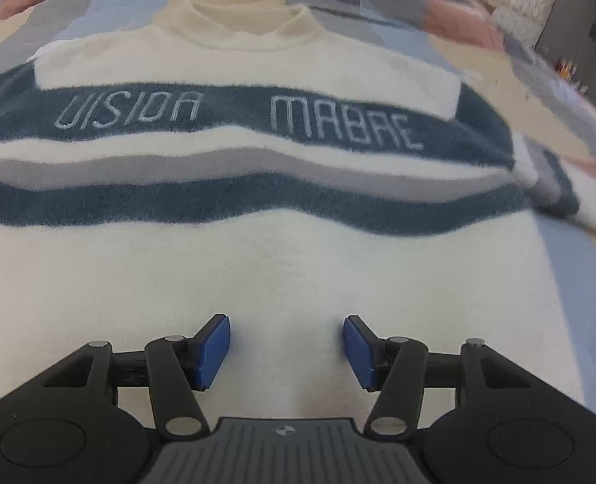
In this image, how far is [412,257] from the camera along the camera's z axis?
0.20 meters

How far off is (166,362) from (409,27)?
2.934ft

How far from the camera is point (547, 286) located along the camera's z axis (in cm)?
20.2

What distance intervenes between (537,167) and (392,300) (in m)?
0.32

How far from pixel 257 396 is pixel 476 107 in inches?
17.21

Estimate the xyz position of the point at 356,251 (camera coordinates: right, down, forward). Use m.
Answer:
(0.034, 0.005, 0.199)

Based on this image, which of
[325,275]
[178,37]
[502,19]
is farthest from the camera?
[502,19]

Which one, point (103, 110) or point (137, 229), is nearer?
point (137, 229)

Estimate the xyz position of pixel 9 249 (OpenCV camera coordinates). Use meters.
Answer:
(-0.181, 0.004, 0.165)

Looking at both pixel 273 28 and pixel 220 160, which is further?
pixel 273 28

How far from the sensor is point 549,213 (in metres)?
0.33

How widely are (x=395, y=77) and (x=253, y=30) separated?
0.655 ft

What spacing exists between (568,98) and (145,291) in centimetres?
115.3

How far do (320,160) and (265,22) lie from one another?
0.30m

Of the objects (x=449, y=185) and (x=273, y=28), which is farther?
(x=273, y=28)

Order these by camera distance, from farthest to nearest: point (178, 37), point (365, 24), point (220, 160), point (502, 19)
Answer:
point (502, 19) > point (365, 24) > point (178, 37) > point (220, 160)

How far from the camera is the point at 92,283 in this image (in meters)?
0.17

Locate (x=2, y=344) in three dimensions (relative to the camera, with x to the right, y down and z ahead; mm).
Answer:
(-156, 54, 129)

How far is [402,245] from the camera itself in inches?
8.27

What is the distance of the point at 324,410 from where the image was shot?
138 mm

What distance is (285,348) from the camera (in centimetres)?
15.6

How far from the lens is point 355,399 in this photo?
5.60 inches

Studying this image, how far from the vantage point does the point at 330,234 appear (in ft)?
0.67
